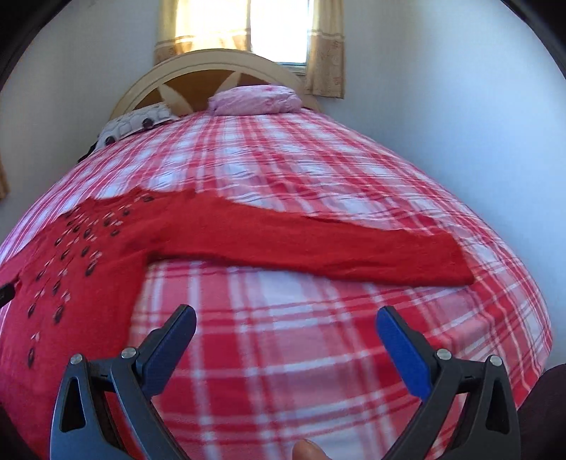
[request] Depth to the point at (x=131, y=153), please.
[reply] 0.663 m
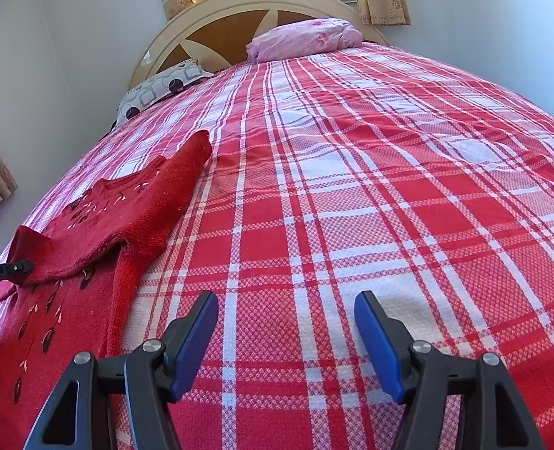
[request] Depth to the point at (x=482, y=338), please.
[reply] 0.079 m
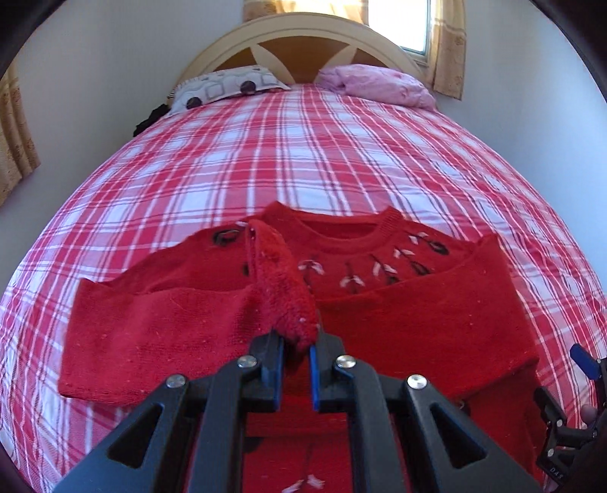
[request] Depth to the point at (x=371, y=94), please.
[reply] 0.847 m
